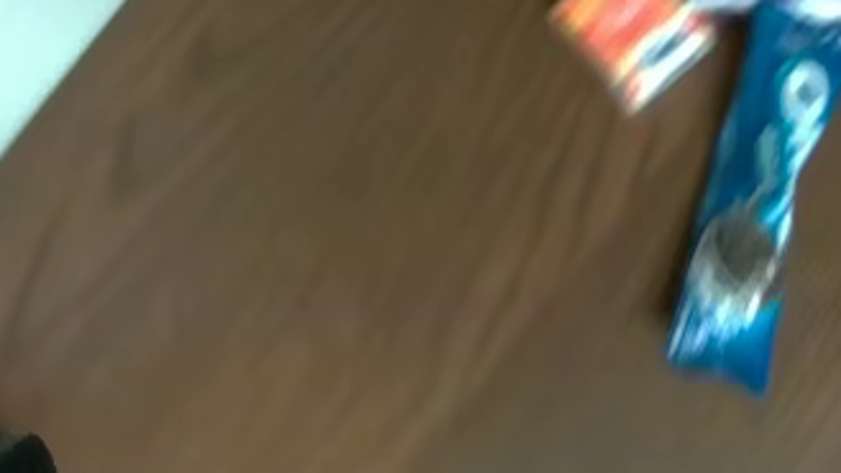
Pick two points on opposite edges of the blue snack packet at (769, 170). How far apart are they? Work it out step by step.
Actual span: about 18.6 cm
Opposite edges: (707, 373), (815, 23)
Apparent span = sqrt((815 - 707)^2 + (373 - 23)^2) = 366 px
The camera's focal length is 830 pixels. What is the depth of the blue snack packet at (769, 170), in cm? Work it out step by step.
Depth = focal length * actual span / apparent span = 830 * 18.6 / 366 = 42.2 cm
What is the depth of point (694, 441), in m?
0.429
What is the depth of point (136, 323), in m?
0.526
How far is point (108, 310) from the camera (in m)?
0.533
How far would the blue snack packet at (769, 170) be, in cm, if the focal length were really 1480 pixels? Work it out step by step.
Depth = focal length * actual span / apparent span = 1480 * 18.6 / 366 = 75.2 cm
